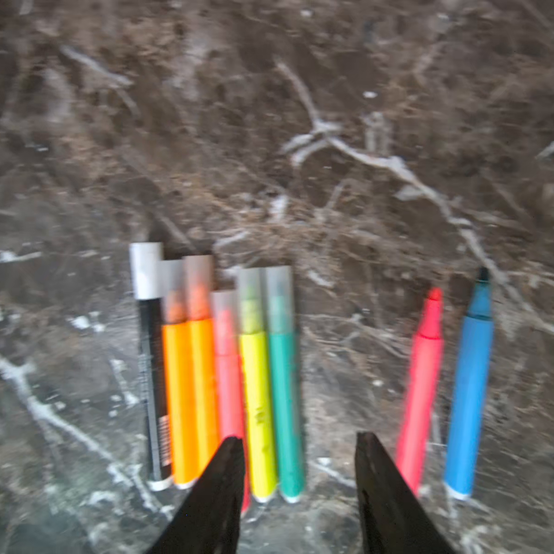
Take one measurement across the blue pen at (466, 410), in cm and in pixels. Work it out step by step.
Real size ≈ 12.1 cm
Edges: (455, 497), (485, 268)
Apparent size = √((485 − 455)² + (497 − 268)²) = 231 px
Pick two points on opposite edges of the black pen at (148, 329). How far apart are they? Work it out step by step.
Real size ≈ 14.4 cm
Edges: (145, 242), (156, 490)
Apparent size = √((156 − 145)² + (490 − 242)²) = 248 px
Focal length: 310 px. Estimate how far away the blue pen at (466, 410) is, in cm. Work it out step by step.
Distance from the camera = focal length × real size ÷ apparent size = 310 × 12.1 ÷ 231 = 16.2 cm
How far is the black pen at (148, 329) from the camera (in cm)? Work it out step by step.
Distance from the camera = focal length × real size ÷ apparent size = 310 × 14.4 ÷ 248 = 18.0 cm
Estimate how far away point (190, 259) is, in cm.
18.2
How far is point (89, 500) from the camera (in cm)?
21.6
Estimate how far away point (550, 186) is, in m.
0.17
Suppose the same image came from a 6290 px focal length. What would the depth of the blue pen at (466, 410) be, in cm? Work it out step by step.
Distance from the camera = focal length × real size ÷ apparent size = 6290 × 12.1 ÷ 231 = 329.5 cm
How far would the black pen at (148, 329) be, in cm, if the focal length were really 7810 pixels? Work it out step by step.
Distance from the camera = focal length × real size ÷ apparent size = 7810 × 14.4 ÷ 248 = 453.5 cm
